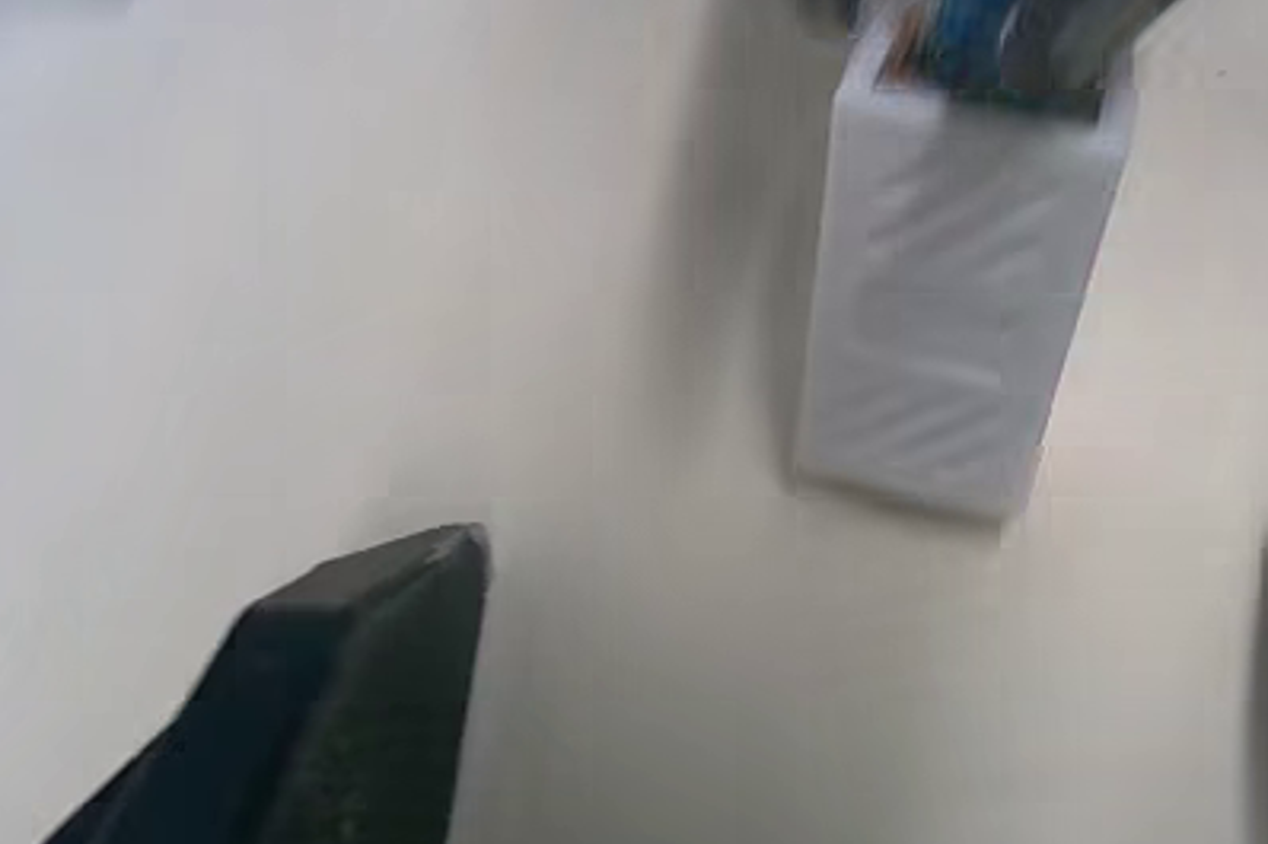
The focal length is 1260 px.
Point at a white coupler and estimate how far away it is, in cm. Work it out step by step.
Location: (947, 291)
Edges: (816, 254), (1083, 295)
Span in the image = sqrt((1083 - 816)**2 + (295 - 254)**2) = 270 px
True span ~ 2.0 cm
Distance = focal length * true span / span in the image = 1260 * 2.0 / 270 = 9.3 cm
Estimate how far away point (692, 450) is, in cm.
11.6
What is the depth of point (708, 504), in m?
0.11
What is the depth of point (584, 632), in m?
0.11
